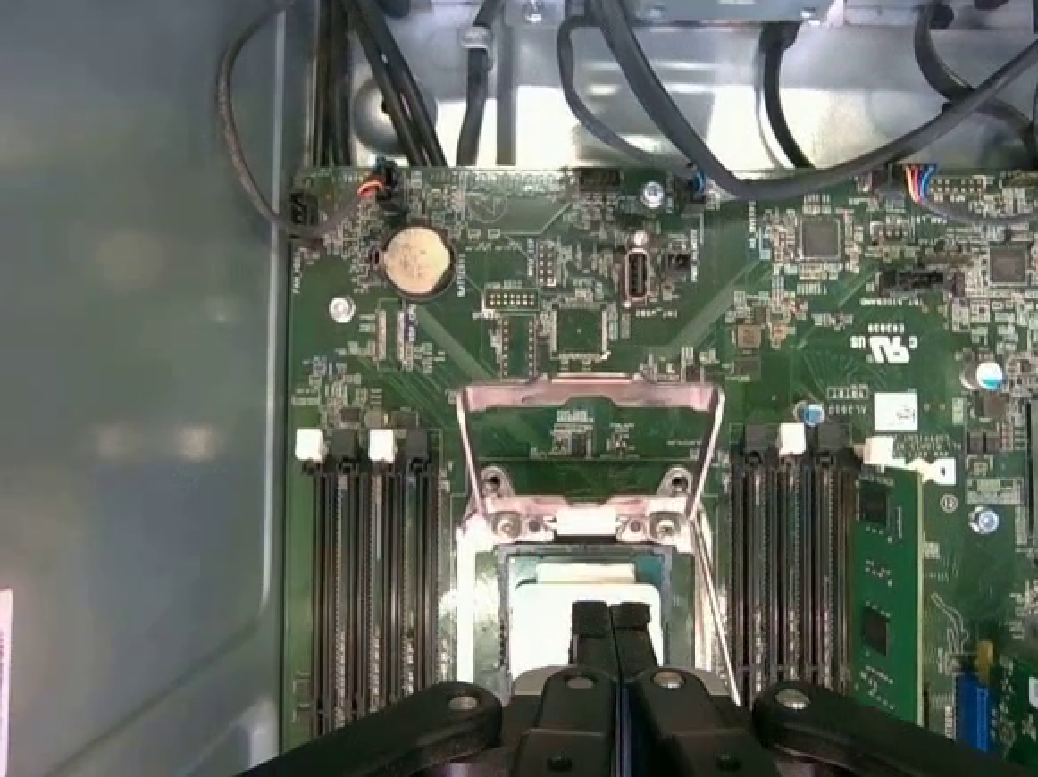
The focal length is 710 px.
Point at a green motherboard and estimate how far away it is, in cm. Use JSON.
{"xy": [870, 343], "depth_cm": 21.5}
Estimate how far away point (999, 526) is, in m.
0.212
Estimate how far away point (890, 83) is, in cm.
23.3
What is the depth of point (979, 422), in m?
0.214
